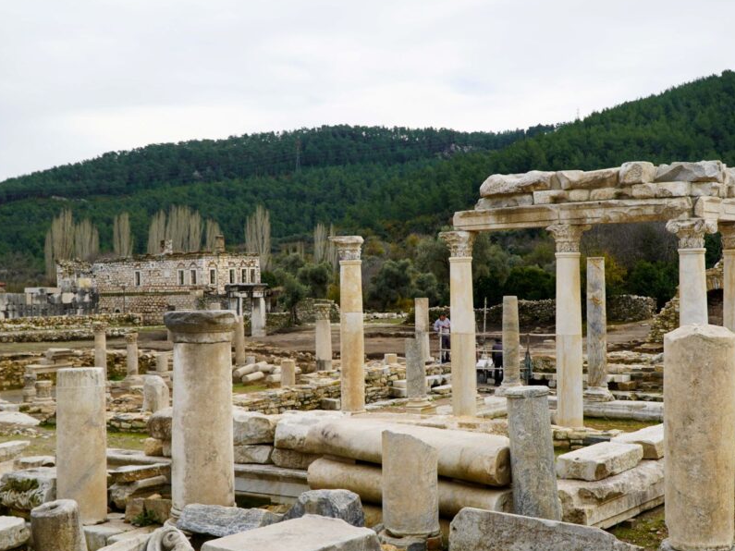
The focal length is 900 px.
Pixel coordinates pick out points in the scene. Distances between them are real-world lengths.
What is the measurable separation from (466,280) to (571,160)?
5614cm

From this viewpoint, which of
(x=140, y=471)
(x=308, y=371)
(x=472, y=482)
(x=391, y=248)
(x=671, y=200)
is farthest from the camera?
(x=391, y=248)

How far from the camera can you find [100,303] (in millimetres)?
60251

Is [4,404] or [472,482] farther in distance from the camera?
[4,404]

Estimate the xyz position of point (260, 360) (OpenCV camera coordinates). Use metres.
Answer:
(-3.40, 2.68, 28.52)

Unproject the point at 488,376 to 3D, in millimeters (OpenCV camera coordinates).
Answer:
(3046, 2547, 22580)

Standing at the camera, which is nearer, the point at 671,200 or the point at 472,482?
the point at 472,482

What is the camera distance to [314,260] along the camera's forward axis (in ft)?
257

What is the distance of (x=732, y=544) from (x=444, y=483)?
2930mm

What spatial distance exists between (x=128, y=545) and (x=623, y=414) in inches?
448

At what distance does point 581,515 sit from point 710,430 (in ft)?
8.50

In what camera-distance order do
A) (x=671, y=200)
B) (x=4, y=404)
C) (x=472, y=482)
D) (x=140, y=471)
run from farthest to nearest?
(x=4, y=404)
(x=671, y=200)
(x=140, y=471)
(x=472, y=482)

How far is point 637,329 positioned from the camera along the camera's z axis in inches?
1342

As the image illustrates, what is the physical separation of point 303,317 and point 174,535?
4387 centimetres

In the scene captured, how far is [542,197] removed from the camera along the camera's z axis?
46.3ft

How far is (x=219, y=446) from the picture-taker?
8.88 m

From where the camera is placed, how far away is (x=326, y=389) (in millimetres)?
20976

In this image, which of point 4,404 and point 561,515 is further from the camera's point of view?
point 4,404

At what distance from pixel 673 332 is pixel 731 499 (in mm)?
1368

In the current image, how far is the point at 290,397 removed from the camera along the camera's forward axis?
19827mm

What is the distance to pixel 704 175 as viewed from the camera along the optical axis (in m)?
13.0

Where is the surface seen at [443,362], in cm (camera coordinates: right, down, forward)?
(224, 259, 2659)

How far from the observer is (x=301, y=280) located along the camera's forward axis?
53.4 m
